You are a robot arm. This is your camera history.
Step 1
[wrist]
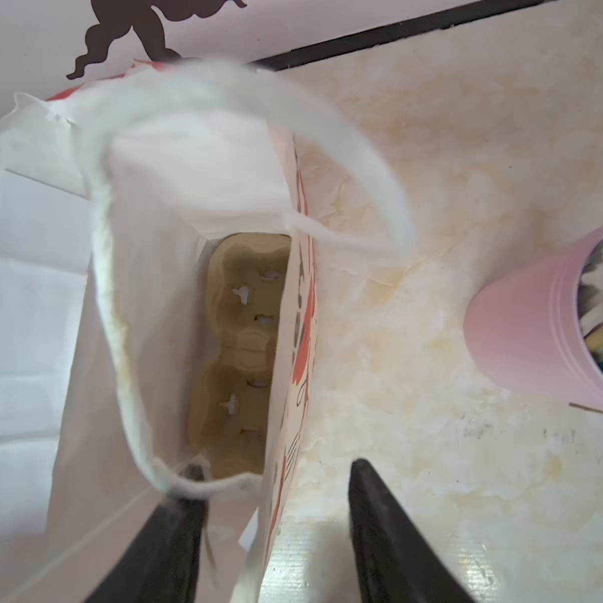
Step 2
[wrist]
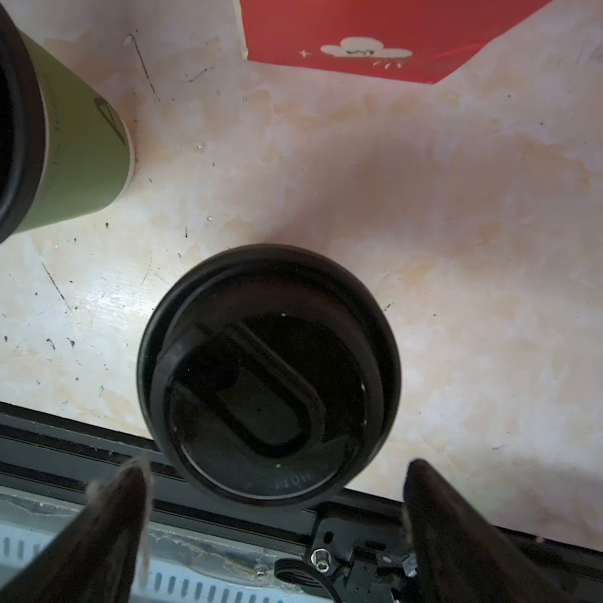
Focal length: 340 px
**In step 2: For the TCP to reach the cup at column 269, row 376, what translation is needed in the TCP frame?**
0 centimetres to the left, 2 centimetres up and 1 centimetre forward

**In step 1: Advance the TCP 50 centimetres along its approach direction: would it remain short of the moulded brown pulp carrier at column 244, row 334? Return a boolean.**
false

